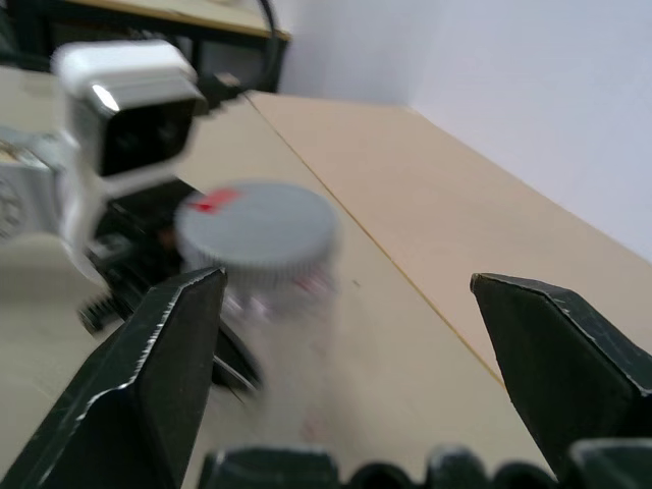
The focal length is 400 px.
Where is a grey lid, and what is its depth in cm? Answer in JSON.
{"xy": [268, 231], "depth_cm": 12.4}
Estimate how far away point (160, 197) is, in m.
0.173
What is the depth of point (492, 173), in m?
0.674
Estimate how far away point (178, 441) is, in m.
0.068
